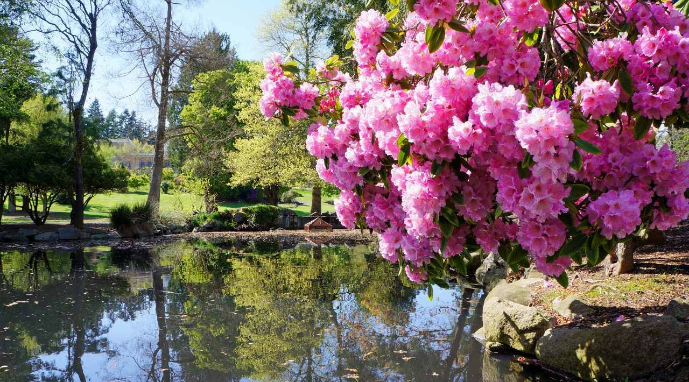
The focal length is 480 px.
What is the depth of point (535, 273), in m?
7.449
